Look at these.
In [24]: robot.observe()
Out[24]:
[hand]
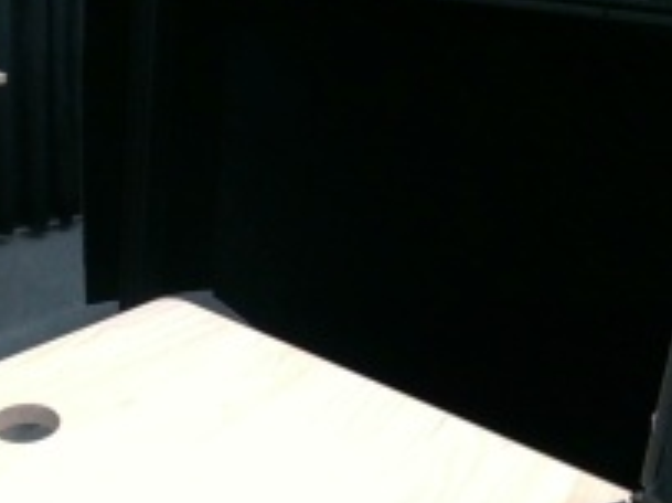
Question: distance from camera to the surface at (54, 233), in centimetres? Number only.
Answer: 272

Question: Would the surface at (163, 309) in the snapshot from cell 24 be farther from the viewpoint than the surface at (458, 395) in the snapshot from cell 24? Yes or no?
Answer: No.

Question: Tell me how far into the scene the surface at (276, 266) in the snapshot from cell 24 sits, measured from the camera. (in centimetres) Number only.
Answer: 174

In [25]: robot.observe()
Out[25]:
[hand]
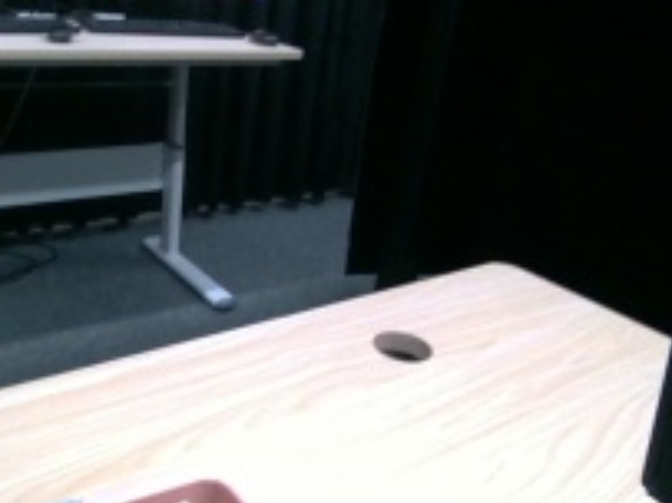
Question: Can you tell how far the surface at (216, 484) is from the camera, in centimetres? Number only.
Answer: 31

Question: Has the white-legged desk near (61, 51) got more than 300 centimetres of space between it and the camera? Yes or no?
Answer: No.

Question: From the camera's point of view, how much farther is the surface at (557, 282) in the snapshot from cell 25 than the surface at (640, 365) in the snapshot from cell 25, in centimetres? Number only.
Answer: 113

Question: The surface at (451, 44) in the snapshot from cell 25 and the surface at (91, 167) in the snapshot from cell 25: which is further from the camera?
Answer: surface at (91, 167) in the snapshot from cell 25

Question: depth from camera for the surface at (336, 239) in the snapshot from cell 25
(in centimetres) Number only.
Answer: 272

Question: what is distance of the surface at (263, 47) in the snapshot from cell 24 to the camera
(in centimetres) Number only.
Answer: 163

